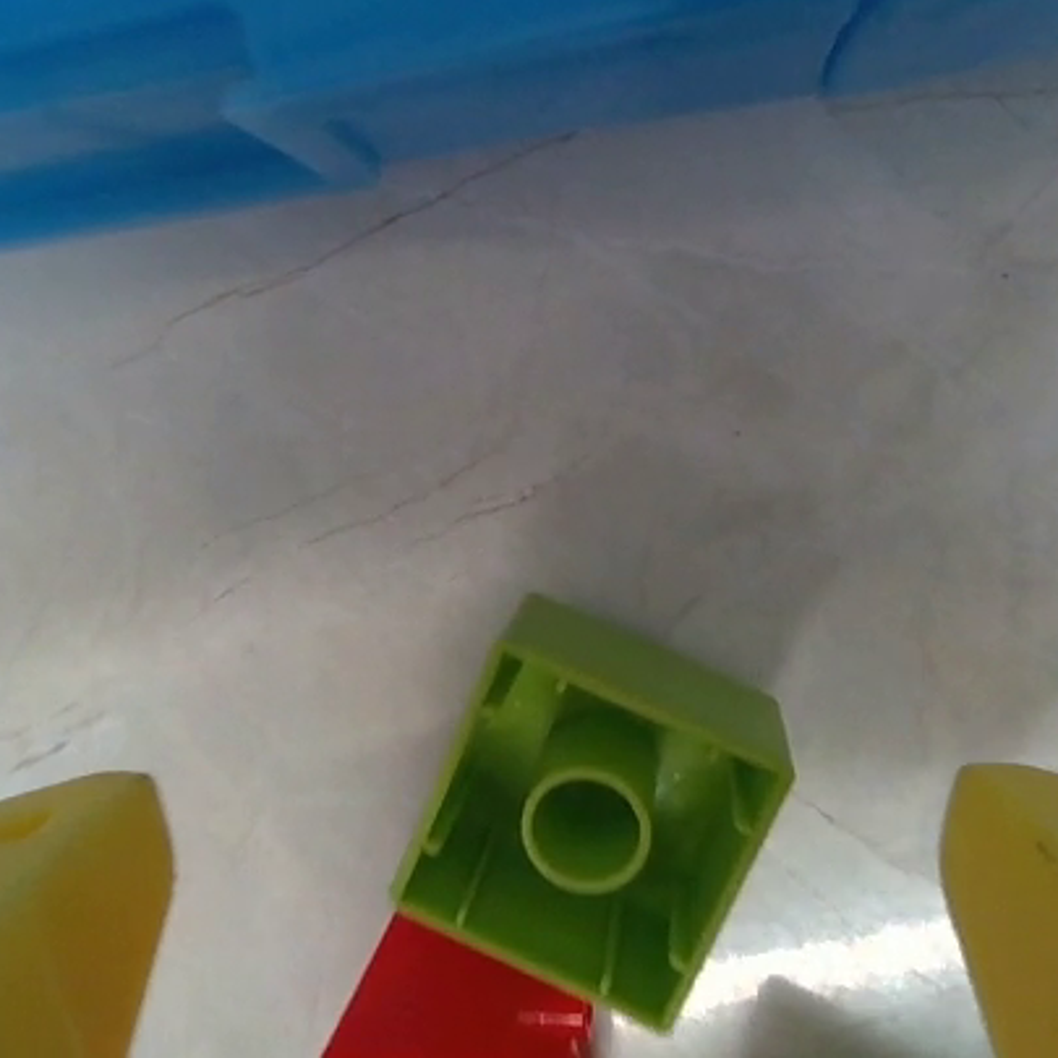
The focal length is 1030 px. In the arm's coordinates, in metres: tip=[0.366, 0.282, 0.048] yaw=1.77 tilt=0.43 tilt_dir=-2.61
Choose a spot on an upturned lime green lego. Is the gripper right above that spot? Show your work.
Upturned lime green lego: pixel (596, 811)
Spot straight below the gripper: (569, 774)
Offset right in the picture ≈ 0.002 m
Offset up in the picture ≈ -0.006 m
Picture right, in the arm's axes = (cos(yaw), sin(yaw)) = (cos(1.77), sin(1.77)) = (-0.198, 0.980)
Picture up, in the arm's axes = (-sin(yaw), cos(yaw)) = (-0.980, -0.198)
Move = offset right * picture right + offset up * picture up = 0.002 * (-0.198, 0.980) + (-0.006) * (-0.980, -0.198) = (0.005, 0.003) m
New position = tip + move = (0.366, 0.282) + (0.005, 0.003) = (0.371, 0.285) m
Distance to move = sqrt(0.005^2 + 0.003^2) = 0.006 m
Lined up (within 0.02 m)? 0.006 < 0.02, so yes
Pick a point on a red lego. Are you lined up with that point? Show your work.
Red lego: pixel (458, 1012)
Spot straight below the gripper: (569, 774)
Offset right in the picture ≈ -0.013 m
Offset up in the picture ≈ -0.029 m
Picture right, in the arm's axes = (cos(yaw), sin(yaw)) = (cos(1.77), sin(1.77)) = (-0.198, 0.980)
Picture up, in the arm's axes = (-sin(yaw), cos(yaw)) = (-0.980, -0.198)
Move = offset right * picture right + offset up * picture up = -0.013 * (-0.198, 0.980) + (-0.029) * (-0.980, -0.198) = (0.031, -0.007) m
New position = tip + move = (0.366, 0.282) + (0.031, -0.007) = (0.397, 0.275) m
Distance to move = sqrt(0.031^2 + (-0.007)^2) = 0.032 m
Lined up (within 0.02 m)? 0.032 >= 0.02, so no
